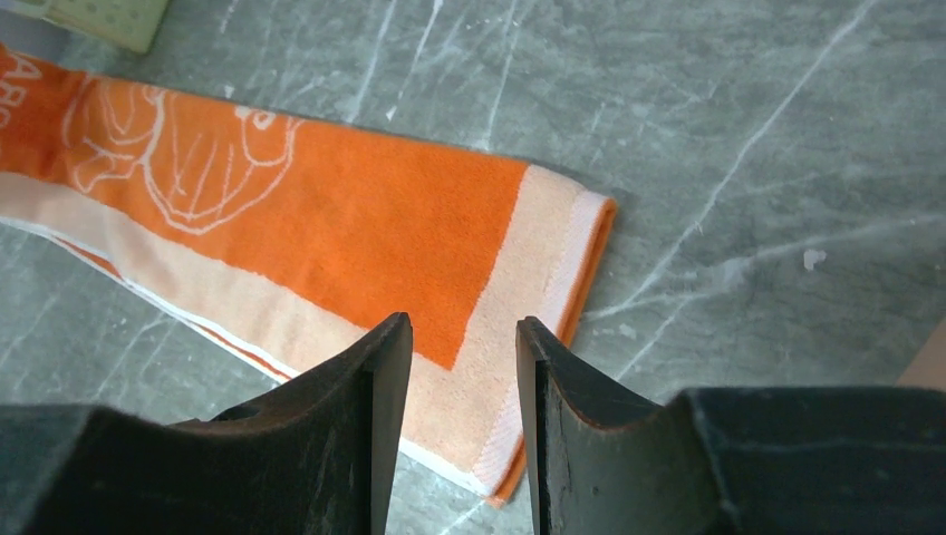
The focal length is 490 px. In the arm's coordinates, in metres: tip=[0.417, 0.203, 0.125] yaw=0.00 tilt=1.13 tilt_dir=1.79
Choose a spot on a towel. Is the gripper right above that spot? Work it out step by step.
Towel: pixel (287, 225)
Spot straight below the gripper: (563, 344)
Offset right in the picture: about -0.184 m
Offset up in the picture: about 0.081 m
Picture right, in the arm's axes = (cos(yaw), sin(yaw)) = (cos(0.00), sin(0.00)) = (1.000, 0.000)
Picture up, in the arm's axes = (-sin(yaw), cos(yaw)) = (0.000, 1.000)
Move = offset right * picture right + offset up * picture up = -0.184 * (1.000, 0.000) + 0.081 * (0.000, 1.000) = (-0.184, 0.081) m
Target = tip + move = (0.417, 0.203) + (-0.184, 0.081) = (0.233, 0.284) m
Length of the move = sqrt((-0.184)^2 + 0.081^2) = 0.201 m
Lined up (within 0.02 m)? 0.201 >= 0.02, so no
